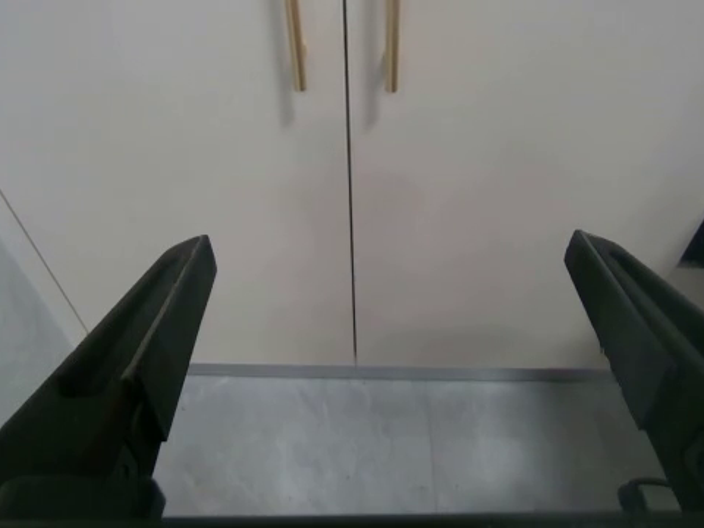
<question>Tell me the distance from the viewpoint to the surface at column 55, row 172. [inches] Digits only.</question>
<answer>22.4</answer>
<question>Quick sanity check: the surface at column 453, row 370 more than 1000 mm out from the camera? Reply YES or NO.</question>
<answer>NO</answer>
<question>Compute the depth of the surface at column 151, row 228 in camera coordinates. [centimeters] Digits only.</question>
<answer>61.4</answer>
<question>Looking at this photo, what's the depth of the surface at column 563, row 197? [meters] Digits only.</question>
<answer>0.530</answer>
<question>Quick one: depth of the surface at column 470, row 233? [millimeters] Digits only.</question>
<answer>577</answer>
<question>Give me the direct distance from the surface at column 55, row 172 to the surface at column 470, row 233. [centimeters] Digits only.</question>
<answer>49.9</answer>
